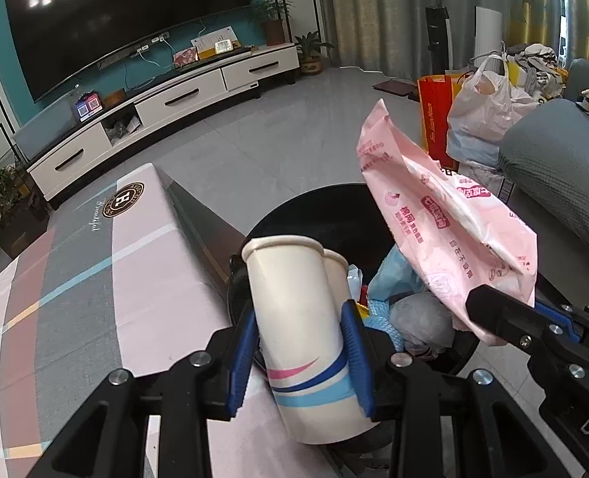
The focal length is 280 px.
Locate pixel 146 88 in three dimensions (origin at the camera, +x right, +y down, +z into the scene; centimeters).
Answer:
(-91.8, -92.4, 135.2)

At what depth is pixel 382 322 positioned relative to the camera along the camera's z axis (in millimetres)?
237

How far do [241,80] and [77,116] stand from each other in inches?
44.76

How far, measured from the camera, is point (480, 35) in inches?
35.23

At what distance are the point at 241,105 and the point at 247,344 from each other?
1.97 m

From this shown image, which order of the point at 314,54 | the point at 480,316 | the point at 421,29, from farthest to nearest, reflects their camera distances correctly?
1. the point at 314,54
2. the point at 421,29
3. the point at 480,316

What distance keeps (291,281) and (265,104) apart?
1.85 m

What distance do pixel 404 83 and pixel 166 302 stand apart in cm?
208.2

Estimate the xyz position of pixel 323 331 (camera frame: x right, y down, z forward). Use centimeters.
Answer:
(1.0, 3.4, 9.8)

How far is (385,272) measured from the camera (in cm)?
25.6

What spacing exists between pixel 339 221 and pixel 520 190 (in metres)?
0.48

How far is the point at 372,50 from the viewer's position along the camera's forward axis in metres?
1.83

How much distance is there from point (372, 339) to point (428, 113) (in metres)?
1.03

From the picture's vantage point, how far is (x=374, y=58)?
1871 mm

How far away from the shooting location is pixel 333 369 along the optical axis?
0.301 ft

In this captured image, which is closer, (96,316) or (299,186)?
(96,316)

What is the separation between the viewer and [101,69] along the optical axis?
49.66 inches

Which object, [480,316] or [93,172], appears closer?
[480,316]

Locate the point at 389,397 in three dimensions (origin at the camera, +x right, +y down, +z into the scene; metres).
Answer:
(0.027, 0.045, 0.066)

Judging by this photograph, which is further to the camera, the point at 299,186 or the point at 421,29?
the point at 421,29

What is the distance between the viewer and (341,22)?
183.4cm

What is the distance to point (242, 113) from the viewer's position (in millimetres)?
1645

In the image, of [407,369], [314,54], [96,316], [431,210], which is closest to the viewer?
[407,369]
